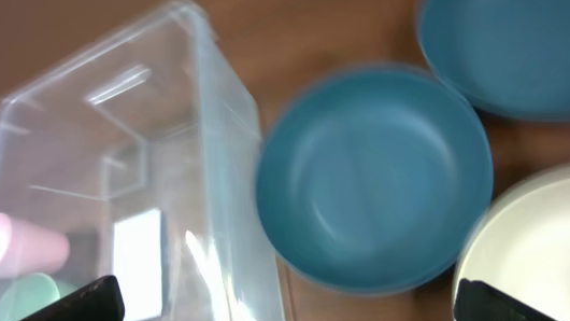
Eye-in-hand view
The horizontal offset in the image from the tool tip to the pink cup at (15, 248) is 308mm left.
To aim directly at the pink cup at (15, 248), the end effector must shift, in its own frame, down.
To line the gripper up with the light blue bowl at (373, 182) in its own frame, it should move 71mm right and 82mm down.
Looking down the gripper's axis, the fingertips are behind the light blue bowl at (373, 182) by 226mm.
